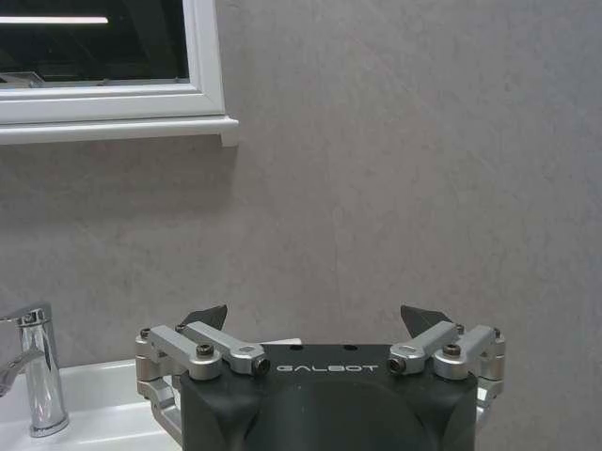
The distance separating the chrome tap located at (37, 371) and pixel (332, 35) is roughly 71.5 centimetres.
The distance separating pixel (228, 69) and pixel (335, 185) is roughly 27.4 centimetres.
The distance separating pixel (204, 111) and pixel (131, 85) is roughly 13.8 centimetres.
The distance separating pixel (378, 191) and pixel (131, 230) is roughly 44.2 centimetres.
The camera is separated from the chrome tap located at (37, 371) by 52.6 centimetres.
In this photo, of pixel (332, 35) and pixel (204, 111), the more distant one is pixel (332, 35).
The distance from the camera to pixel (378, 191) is 67.0 centimetres.
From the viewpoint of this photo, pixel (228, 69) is 62.9 centimetres away.
